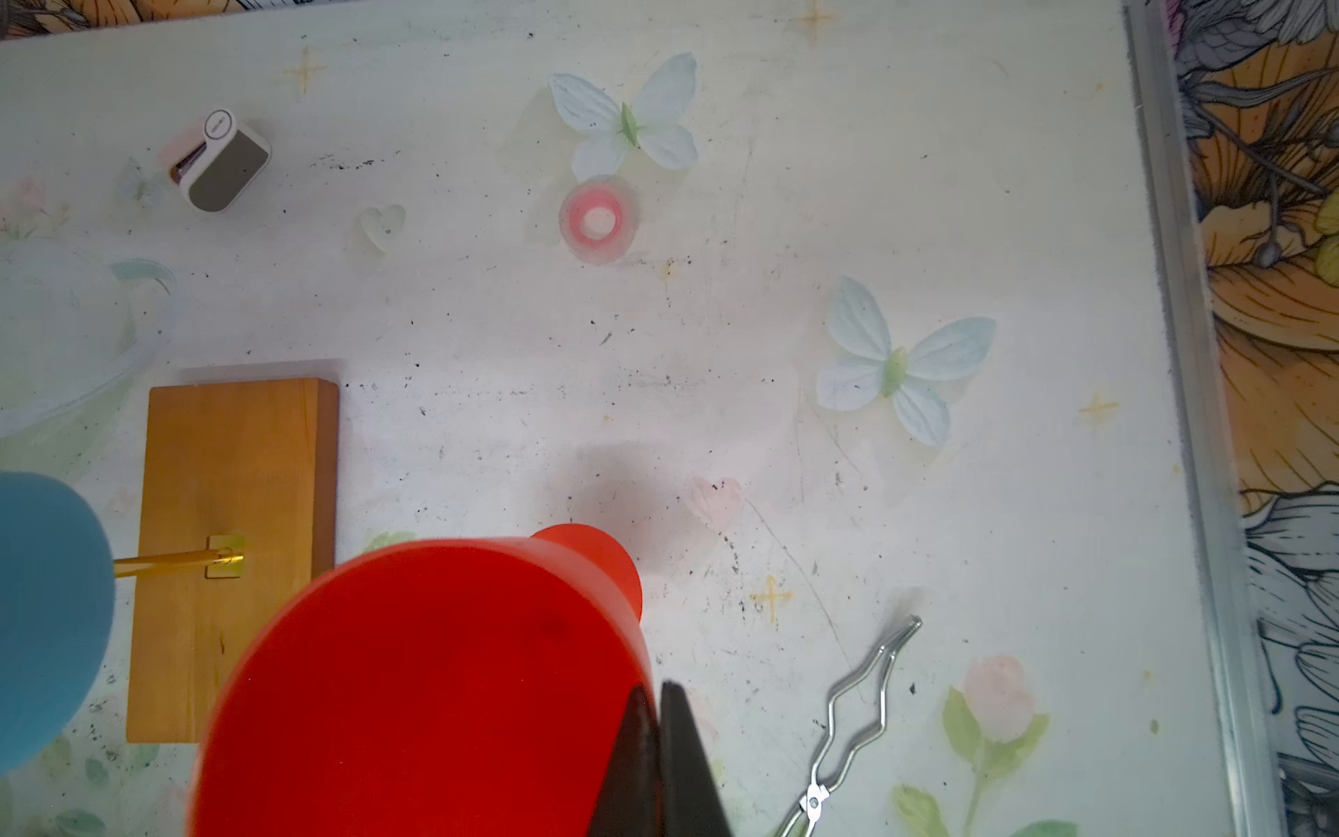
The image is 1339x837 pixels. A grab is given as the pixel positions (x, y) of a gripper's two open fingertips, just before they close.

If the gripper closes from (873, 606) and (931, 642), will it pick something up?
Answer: Yes

